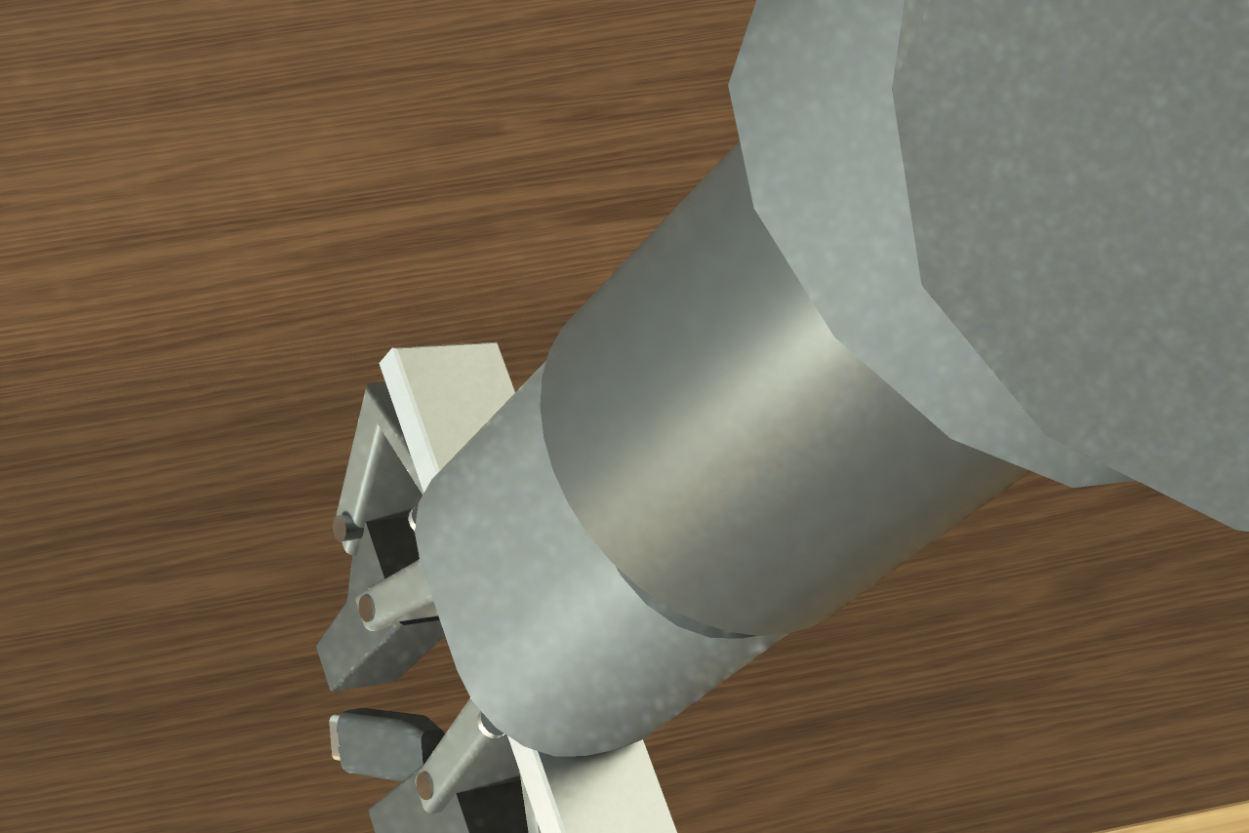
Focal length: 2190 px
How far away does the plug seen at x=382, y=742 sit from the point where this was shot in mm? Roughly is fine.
Roughly 377 mm.

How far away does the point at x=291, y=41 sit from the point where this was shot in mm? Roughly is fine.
Roughly 2176 mm.

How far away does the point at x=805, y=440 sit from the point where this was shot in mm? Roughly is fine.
Roughly 259 mm.

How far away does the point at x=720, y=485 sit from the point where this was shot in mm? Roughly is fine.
Roughly 270 mm.

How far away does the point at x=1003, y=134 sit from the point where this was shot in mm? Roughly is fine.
Roughly 182 mm.

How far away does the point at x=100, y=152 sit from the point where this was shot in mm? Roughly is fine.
Roughly 2058 mm.

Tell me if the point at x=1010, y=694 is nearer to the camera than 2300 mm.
yes

